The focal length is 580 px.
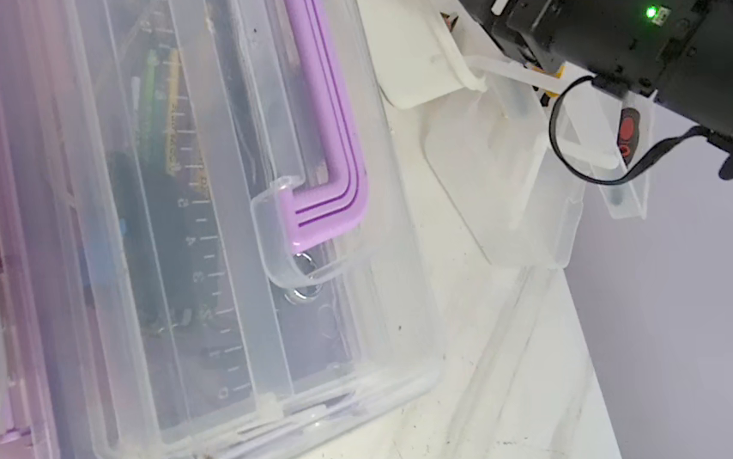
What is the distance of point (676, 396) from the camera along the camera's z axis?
0.71m

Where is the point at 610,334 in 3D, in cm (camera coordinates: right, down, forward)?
(27.1, 11.5, 74.0)

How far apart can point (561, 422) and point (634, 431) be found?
19.3cm

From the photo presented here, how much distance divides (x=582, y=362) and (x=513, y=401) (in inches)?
6.34

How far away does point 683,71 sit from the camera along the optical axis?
30.9cm

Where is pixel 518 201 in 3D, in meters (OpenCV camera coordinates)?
(0.129, -0.023, 0.557)

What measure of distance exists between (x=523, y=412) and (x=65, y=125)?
0.48 m

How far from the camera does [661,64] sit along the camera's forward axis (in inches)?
12.30

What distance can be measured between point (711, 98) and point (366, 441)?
0.832ft

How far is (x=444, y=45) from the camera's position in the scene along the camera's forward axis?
1.588ft

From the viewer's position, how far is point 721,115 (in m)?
0.31

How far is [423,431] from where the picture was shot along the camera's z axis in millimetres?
426

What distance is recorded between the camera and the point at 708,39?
301mm

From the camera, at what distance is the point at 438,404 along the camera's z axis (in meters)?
0.45

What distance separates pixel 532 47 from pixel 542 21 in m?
0.01

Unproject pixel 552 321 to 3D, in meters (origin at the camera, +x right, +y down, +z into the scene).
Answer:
(0.178, 0.088, 0.634)

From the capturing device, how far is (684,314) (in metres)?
0.70
